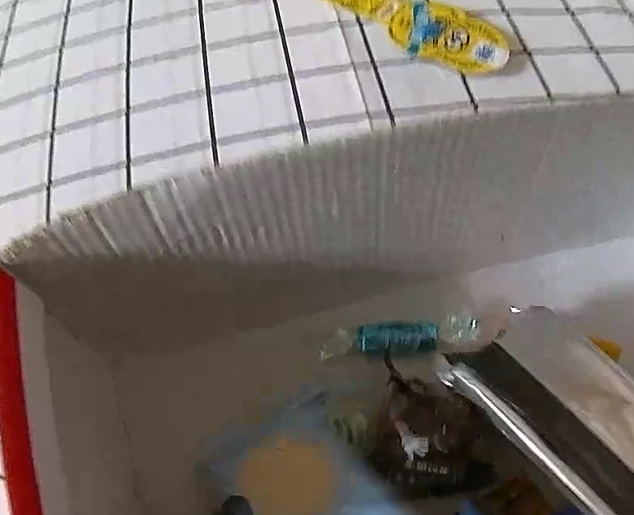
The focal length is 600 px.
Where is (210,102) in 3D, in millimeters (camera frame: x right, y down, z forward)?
(-59, -88, 328)

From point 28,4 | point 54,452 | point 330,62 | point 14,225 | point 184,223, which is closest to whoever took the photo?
point 54,452

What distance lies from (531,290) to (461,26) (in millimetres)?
169

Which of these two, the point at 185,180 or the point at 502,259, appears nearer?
the point at 185,180

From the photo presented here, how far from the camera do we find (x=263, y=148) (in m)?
0.312

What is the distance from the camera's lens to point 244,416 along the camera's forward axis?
0.248 m

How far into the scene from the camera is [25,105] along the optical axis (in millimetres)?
341

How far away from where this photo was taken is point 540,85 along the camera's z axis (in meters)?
0.327

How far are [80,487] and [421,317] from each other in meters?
0.159

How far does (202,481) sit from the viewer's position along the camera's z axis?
0.237 metres

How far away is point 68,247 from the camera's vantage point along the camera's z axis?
180mm

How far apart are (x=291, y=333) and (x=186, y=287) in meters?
0.061

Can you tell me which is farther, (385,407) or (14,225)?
(14,225)

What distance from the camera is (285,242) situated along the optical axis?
214 millimetres

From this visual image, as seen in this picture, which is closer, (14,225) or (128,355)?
(128,355)

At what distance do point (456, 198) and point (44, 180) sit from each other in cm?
22.5

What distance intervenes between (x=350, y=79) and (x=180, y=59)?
10.3 cm

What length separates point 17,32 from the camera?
0.375m

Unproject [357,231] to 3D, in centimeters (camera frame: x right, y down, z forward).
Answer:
(1.5, -0.9, 21.8)

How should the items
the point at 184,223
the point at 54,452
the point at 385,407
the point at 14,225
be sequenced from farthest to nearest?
the point at 14,225 → the point at 385,407 → the point at 184,223 → the point at 54,452

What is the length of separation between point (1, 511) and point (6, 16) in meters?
0.346

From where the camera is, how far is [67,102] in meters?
0.338

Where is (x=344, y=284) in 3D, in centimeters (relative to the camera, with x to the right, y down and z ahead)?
(1.1, 1.1, 24.9)
